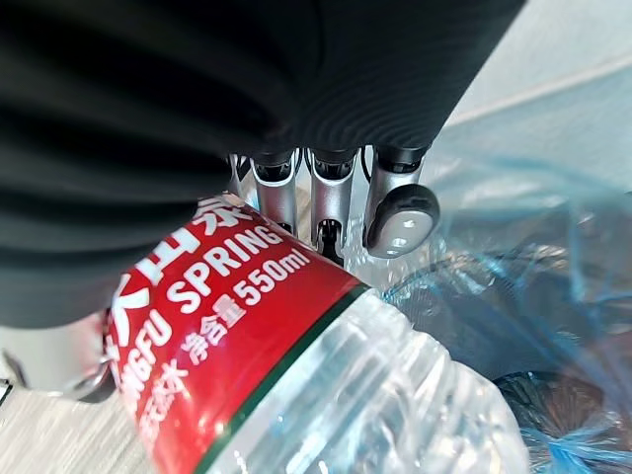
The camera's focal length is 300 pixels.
* **depth at pixel (320, 195) (m):** 0.12
* **the red label at (226, 307) depth estimate (m):** 0.07
* **camera-to-pixel (309, 138) distance (m):** 0.07
* **pixel (488, 437) depth value (m):** 0.07
* **pixel (206, 381) distance from lens (m):** 0.07
* **estimated depth of pixel (443, 374) (m):** 0.07
